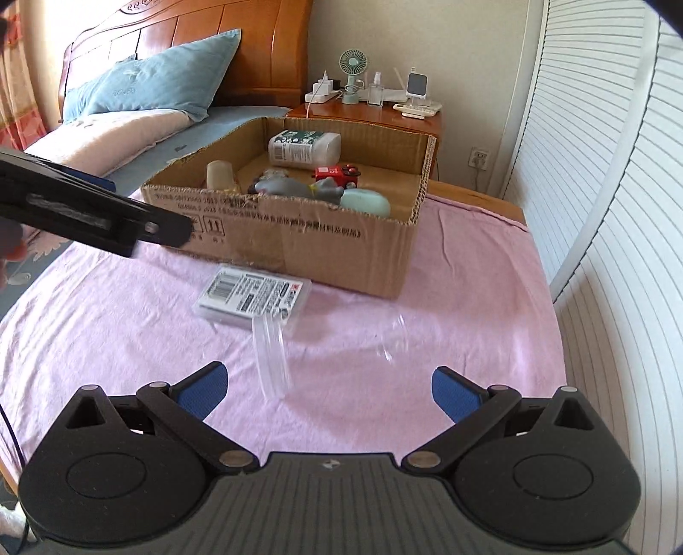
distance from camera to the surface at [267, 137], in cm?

43.0cm, roughly.

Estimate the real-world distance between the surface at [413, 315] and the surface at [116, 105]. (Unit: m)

Looks like 1.295m.

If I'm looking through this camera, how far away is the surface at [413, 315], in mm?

The surface at [413, 315] sits about 251mm away.

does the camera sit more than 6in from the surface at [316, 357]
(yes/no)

yes

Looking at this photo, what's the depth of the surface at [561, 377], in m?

0.203m, roughly.

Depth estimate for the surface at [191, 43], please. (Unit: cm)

The depth is 82.4cm.

